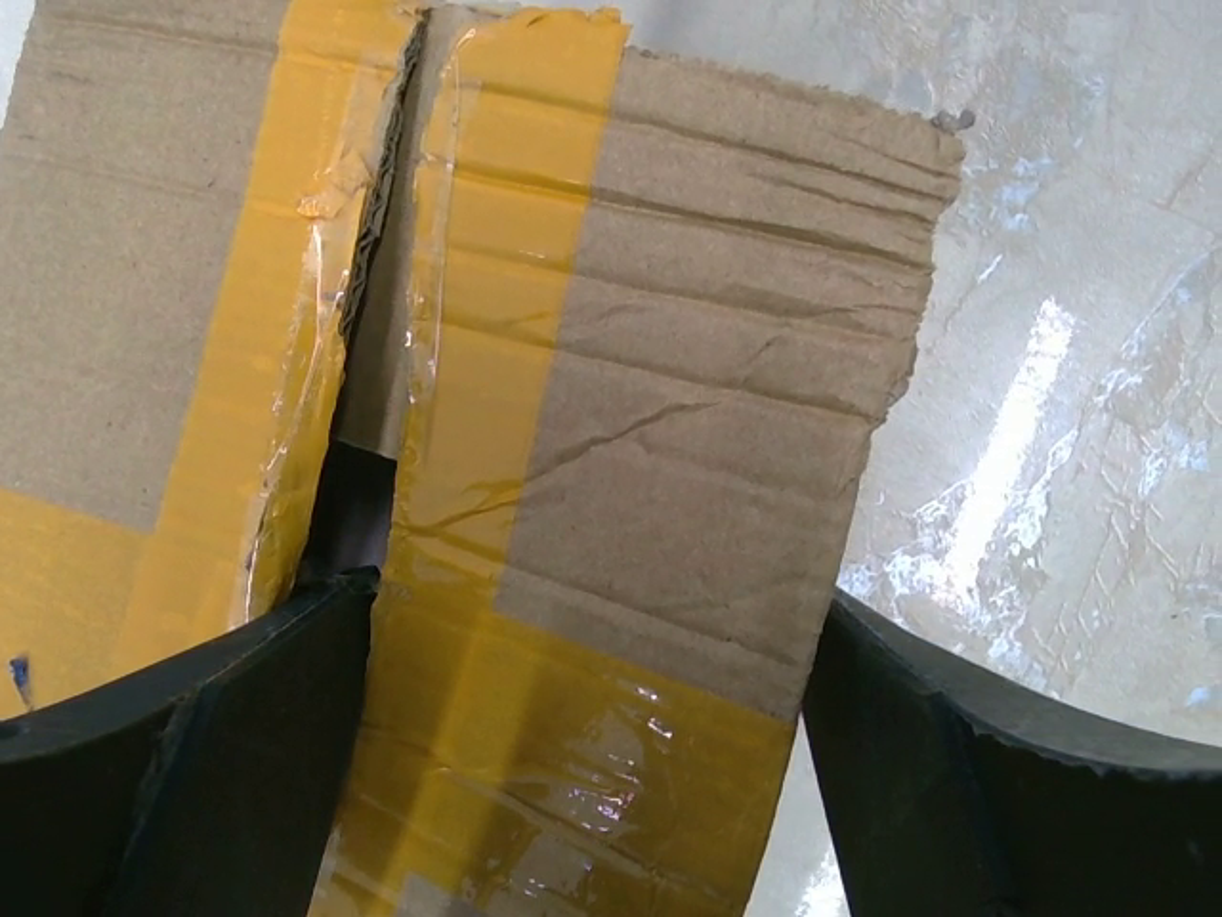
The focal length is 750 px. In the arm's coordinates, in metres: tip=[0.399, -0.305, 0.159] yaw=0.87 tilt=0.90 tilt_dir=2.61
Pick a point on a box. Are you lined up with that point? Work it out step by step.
Box: at (652, 277)
Spot straight below the gripper: (582, 587)
Gap right in the image ≈ 0.019 m
Gap up in the image ≈ 0.052 m
Image right, in the arm's axes = (cos(yaw), sin(yaw)) = (cos(0.87), sin(0.87)) = (0.645, 0.764)
Image up, in the arm's axes = (-sin(yaw), cos(yaw)) = (-0.764, 0.645)
Move = gap right × image right + gap up × image up = 0.019 × (0.645, 0.764) + 0.052 × (-0.764, 0.645) = (-0.027, 0.048) m
Goal = tip + move = (0.399, -0.305) + (-0.027, 0.048) = (0.372, -0.257) m
Length of the move = √((-0.027)² + 0.048²) = 0.055 m
Lined up (within 0.02 m)? 0.055 ≥ 0.02, so no
